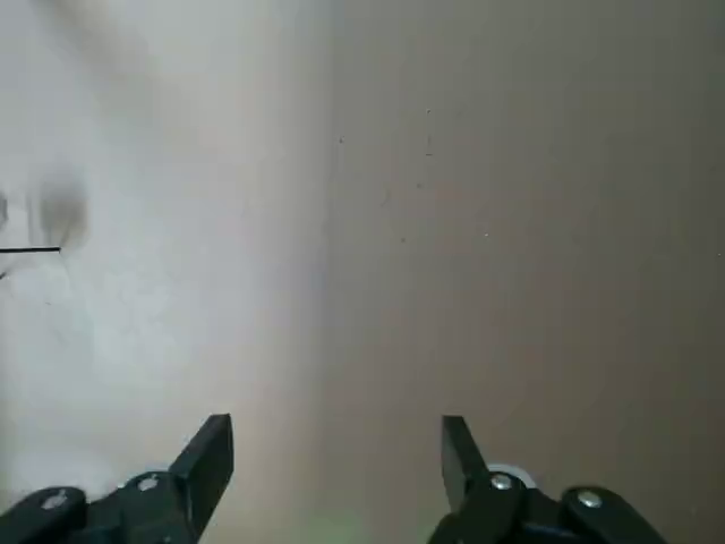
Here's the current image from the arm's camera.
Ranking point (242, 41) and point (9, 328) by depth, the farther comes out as point (9, 328).
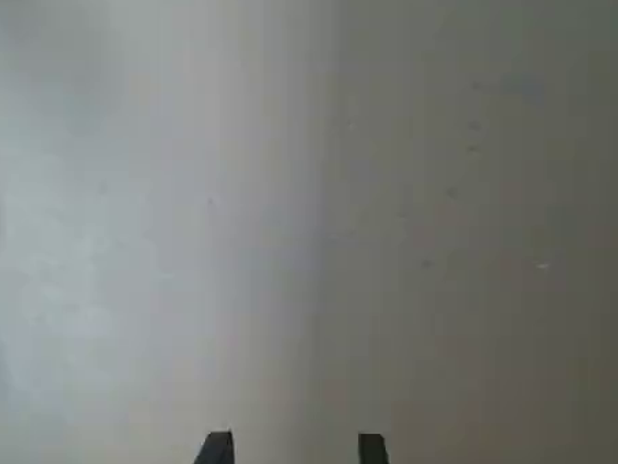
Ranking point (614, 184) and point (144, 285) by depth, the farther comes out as point (144, 285).
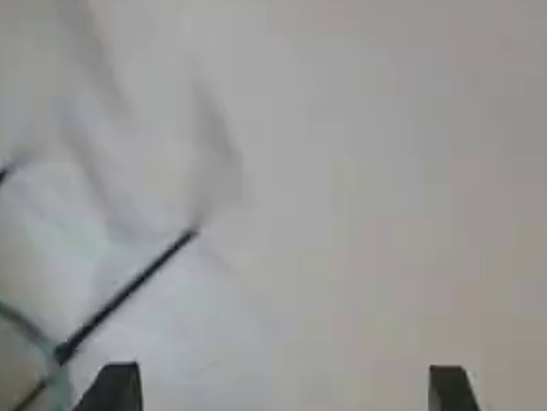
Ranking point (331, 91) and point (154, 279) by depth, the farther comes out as point (154, 279).
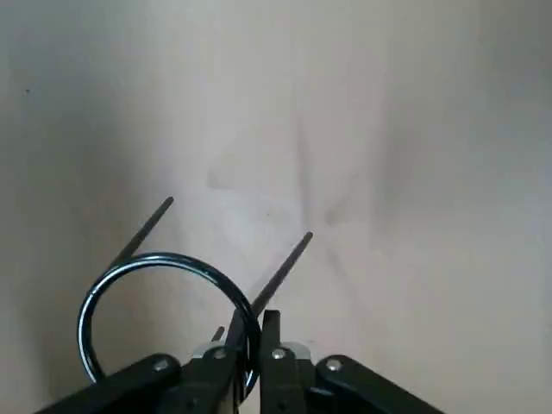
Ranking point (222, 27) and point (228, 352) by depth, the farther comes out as point (222, 27).
